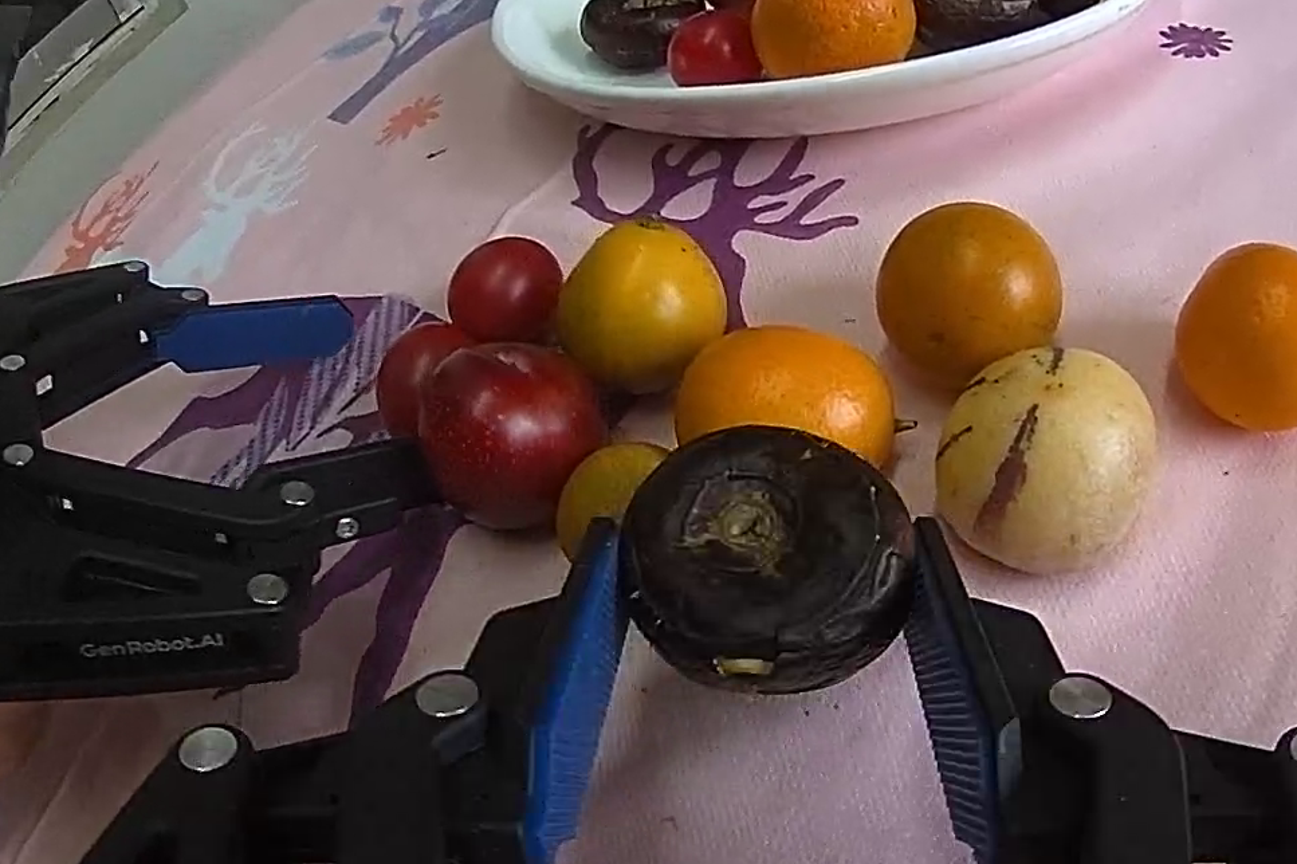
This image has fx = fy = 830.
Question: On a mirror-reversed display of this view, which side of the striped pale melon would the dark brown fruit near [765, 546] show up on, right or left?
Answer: right

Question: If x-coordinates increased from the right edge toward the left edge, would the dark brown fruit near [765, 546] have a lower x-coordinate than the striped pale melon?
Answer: no

